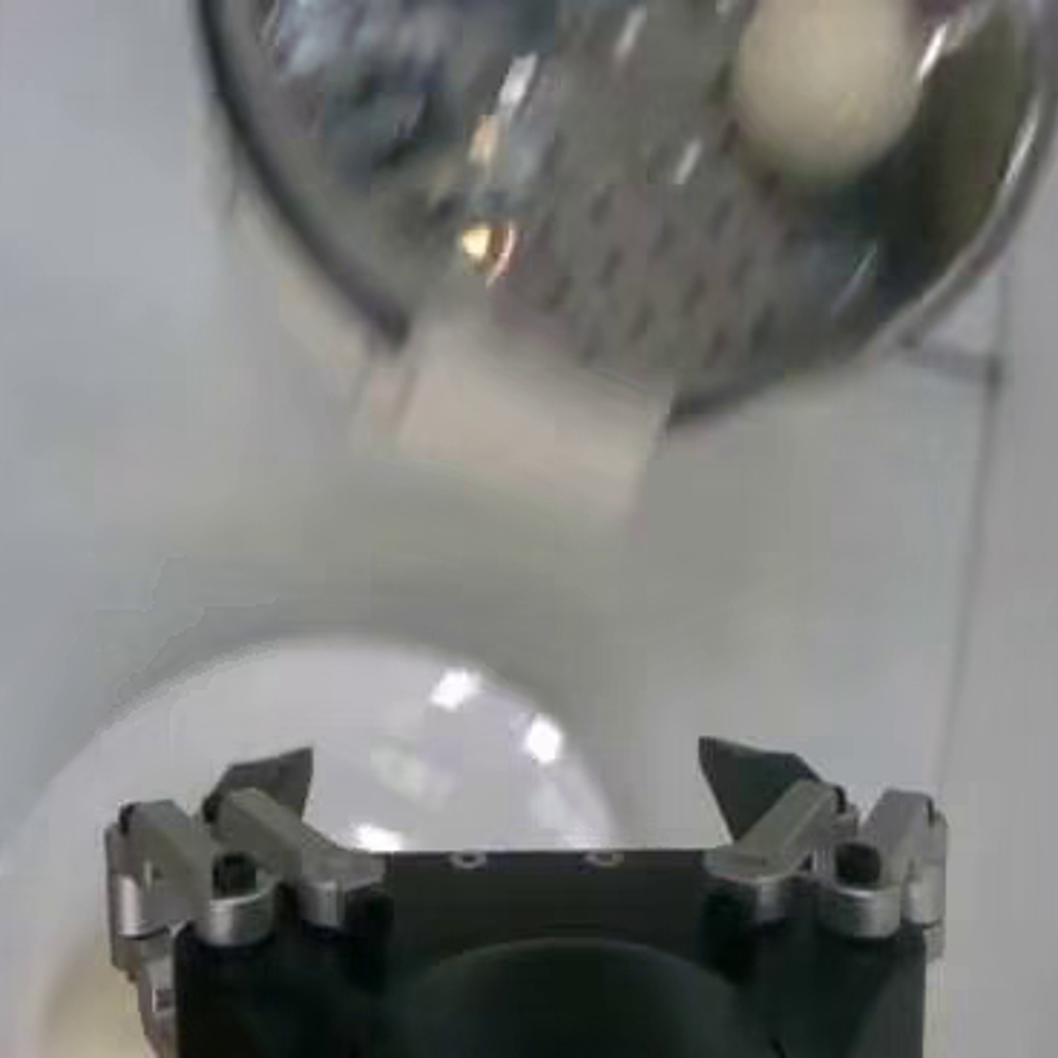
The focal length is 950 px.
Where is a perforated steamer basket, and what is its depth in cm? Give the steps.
Pixel: (484, 145)
Edges: (271, 208), (1022, 208)
Size in the image = 1022 - 271 = 751 px
Real size ≈ 24.8 cm
Distance = focal length * real size / size in the image = 950 * 24.8 / 751 = 31.4 cm
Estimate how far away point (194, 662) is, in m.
0.445
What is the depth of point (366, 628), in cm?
46.8
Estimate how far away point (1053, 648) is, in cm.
51.0
